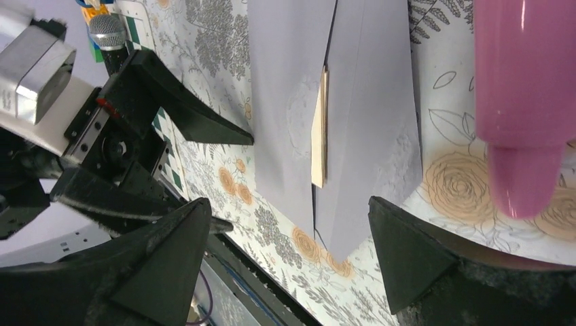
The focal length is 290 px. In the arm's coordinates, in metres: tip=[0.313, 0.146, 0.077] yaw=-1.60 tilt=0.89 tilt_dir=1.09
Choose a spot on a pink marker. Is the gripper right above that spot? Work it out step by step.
Pink marker: pixel (524, 28)
Going straight down, the gripper lands at: (373, 155)
Error right in the image ≈ 0.064 m
Error up in the image ≈ 0.082 m
Image right, in the arm's axes = (cos(yaw), sin(yaw)) = (cos(-1.60), sin(-1.60)) = (-0.029, -1.000)
Image up, in the arm's axes = (-sin(yaw), cos(yaw)) = (1.000, -0.029)
Move = error right × image right + error up × image up = 0.064 × (-0.029, -1.000) + 0.082 × (1.000, -0.029) = (0.080, -0.066) m
Goal = tip + move = (0.313, 0.146) + (0.080, -0.066) = (0.393, 0.080) m
Distance to move = √(0.080² + (-0.066)²) = 0.104 m
Lined up (within 0.02 m)? 0.104 ≥ 0.02, so no
